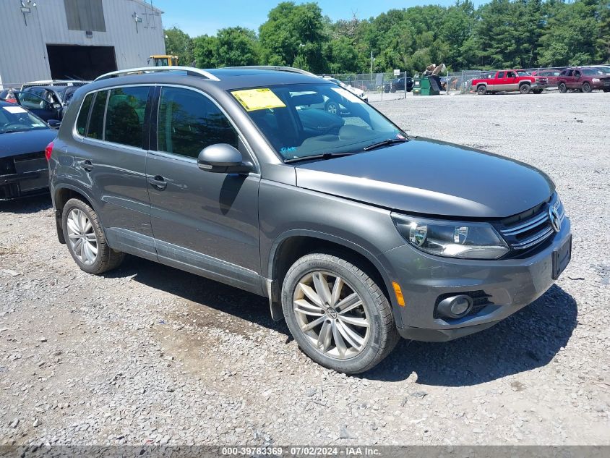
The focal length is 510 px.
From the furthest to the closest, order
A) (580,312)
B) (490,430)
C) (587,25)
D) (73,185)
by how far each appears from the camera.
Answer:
(587,25)
(73,185)
(580,312)
(490,430)

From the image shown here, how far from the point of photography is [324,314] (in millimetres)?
3426

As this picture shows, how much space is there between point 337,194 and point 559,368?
1846 millimetres

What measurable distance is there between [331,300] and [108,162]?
252 centimetres

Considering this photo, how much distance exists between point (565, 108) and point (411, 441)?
22592 millimetres

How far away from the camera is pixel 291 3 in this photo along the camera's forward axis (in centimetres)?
7525

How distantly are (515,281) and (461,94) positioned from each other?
40422 millimetres

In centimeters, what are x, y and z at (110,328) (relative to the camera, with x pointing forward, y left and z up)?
(421, 159, -82)

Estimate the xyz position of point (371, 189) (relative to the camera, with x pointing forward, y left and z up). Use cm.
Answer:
(312, -41, 24)

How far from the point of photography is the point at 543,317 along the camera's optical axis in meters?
3.98

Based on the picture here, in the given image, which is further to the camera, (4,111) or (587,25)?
(587,25)

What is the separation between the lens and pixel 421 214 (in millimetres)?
2956

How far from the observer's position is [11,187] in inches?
300

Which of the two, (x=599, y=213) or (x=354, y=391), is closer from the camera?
(x=354, y=391)

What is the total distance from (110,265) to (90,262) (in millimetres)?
215

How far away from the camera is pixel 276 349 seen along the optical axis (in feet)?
12.5

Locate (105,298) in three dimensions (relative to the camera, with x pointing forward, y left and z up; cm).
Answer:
(480, 186, -65)

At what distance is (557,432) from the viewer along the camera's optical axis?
9.14 ft

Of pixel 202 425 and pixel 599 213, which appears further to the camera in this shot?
pixel 599 213

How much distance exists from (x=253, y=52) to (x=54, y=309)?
71181mm

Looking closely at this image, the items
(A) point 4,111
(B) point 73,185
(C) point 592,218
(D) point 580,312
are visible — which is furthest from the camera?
(A) point 4,111

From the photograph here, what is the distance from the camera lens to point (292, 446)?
2822 millimetres

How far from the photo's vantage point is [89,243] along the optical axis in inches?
206
